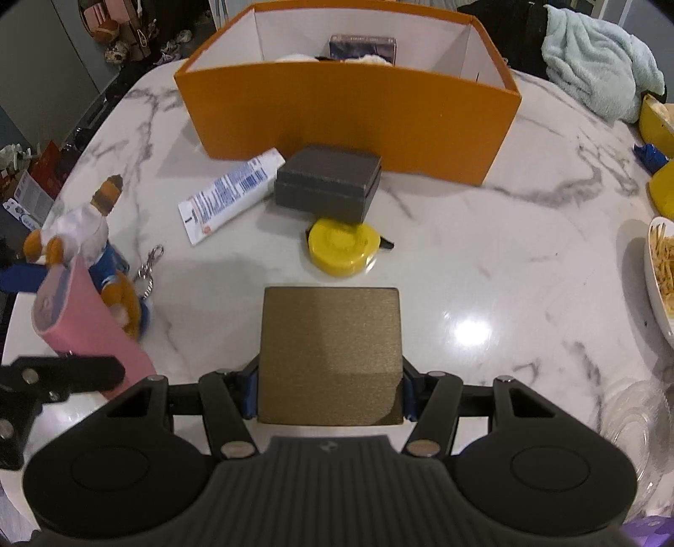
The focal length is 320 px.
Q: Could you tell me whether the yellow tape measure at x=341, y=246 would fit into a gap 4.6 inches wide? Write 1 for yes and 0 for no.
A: 1
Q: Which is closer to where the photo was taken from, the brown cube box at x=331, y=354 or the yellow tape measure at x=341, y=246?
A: the brown cube box
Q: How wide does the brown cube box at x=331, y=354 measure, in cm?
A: 5.3 centimeters
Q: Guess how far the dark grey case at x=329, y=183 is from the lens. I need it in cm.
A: 22.7 centimeters
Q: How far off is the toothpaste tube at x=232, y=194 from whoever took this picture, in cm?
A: 27.1 centimeters
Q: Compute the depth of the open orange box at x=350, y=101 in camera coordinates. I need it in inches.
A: 8.7 inches
